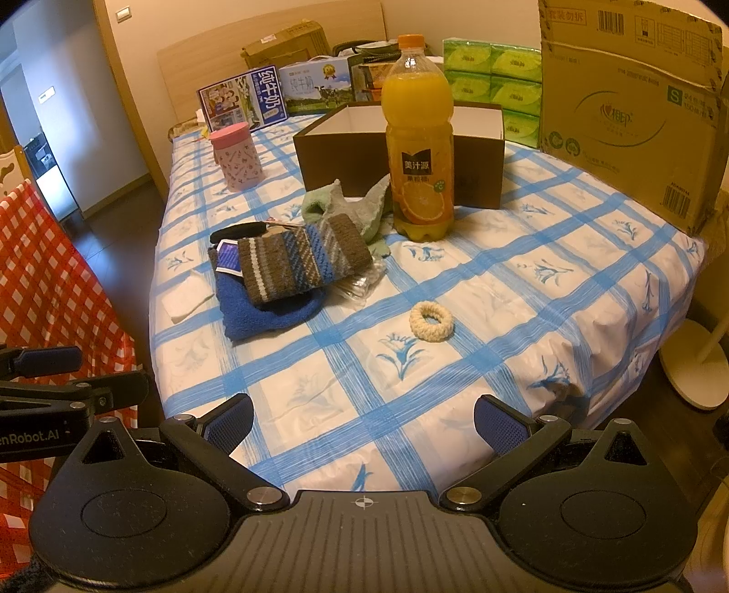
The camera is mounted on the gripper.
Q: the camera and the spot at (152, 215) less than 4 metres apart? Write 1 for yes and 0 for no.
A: 1
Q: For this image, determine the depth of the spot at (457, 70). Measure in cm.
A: About 66.5 centimetres.
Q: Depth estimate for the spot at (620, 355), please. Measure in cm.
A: I'd estimate 32.9 centimetres.
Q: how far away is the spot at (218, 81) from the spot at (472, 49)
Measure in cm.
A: Somewhere around 80.1 centimetres.
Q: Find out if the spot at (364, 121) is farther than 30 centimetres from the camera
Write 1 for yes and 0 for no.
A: 1
